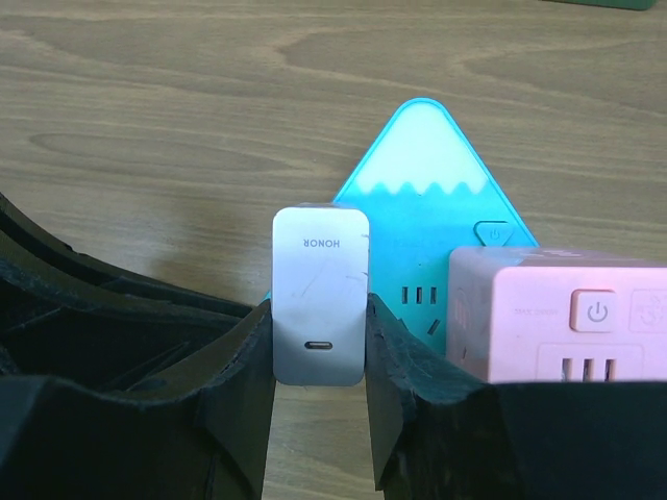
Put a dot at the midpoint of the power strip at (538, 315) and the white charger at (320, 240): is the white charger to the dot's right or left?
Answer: left
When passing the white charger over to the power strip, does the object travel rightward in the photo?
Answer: yes
